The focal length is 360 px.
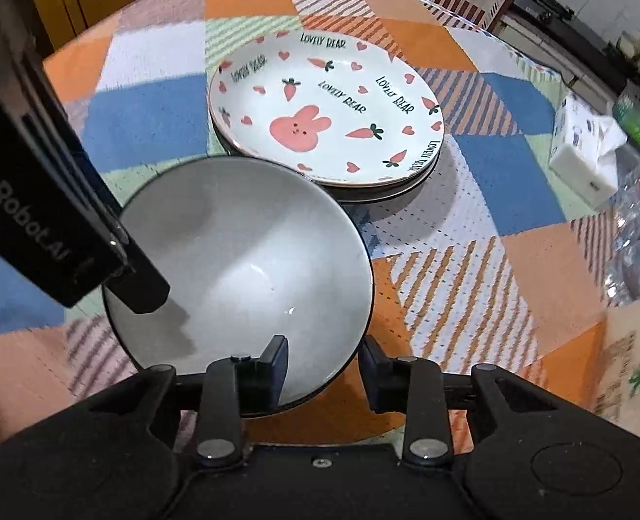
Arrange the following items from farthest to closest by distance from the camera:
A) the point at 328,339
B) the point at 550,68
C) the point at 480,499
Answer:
the point at 550,68 > the point at 328,339 > the point at 480,499

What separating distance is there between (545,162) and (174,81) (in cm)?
44.2

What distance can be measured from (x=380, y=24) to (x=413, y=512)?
0.547 meters

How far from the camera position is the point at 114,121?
0.943ft

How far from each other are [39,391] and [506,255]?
402mm

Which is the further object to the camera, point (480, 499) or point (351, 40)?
point (351, 40)

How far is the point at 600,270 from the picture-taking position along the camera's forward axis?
324 millimetres

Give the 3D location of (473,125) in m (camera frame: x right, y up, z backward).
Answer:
(0.178, 0.157, -0.373)

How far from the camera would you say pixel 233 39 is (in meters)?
0.364

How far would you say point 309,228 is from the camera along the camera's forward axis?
0.520 feet

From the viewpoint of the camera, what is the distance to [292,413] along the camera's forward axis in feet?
0.717

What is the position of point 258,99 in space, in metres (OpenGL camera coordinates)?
(-0.054, 0.141, -0.293)

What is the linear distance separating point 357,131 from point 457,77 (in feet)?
0.758

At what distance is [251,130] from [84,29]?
0.554 metres

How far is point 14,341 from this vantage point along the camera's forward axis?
194 millimetres

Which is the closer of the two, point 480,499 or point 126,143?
point 480,499

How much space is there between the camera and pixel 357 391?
0.231m

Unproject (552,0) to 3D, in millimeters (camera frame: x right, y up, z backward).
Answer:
(952, 1072, -954)

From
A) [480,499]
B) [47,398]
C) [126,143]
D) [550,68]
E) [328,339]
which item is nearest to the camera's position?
[480,499]

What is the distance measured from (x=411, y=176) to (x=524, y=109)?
315 millimetres

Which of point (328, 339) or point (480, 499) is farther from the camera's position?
point (328, 339)

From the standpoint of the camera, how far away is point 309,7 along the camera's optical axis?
424mm

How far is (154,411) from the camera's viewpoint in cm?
6.6
